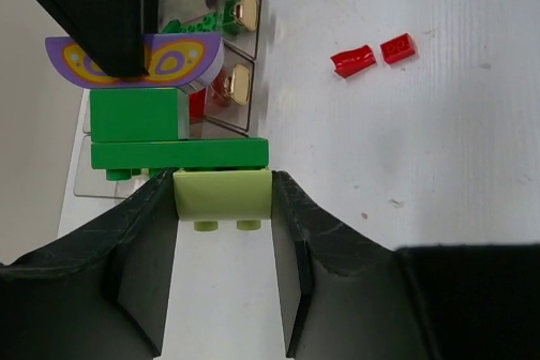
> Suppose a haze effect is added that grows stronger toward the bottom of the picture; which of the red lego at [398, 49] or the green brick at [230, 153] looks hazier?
the green brick
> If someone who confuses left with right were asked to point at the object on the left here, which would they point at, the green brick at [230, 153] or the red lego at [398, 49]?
the red lego
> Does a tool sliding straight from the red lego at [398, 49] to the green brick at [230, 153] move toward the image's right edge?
no
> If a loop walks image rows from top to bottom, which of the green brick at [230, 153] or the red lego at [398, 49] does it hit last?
the green brick
